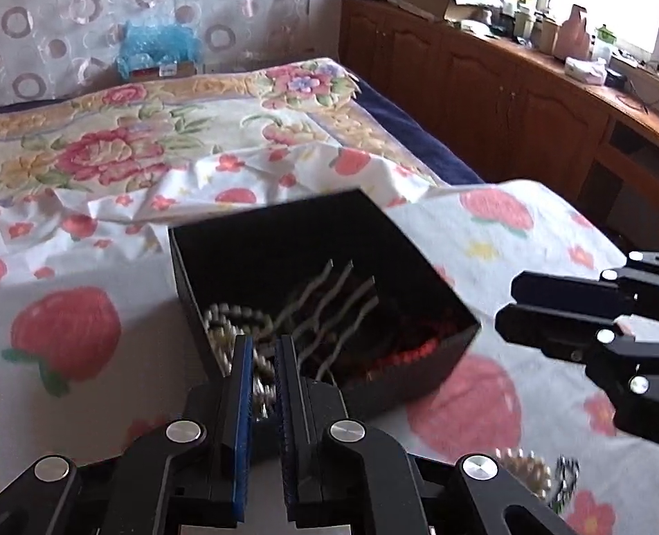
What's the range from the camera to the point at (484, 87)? 1.435 metres.
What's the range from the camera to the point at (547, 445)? 0.220 metres.
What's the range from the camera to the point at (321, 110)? 1.186 metres.
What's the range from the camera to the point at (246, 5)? 1.728 metres.
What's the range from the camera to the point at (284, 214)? 0.258 metres.
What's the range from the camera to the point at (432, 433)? 0.222 metres.
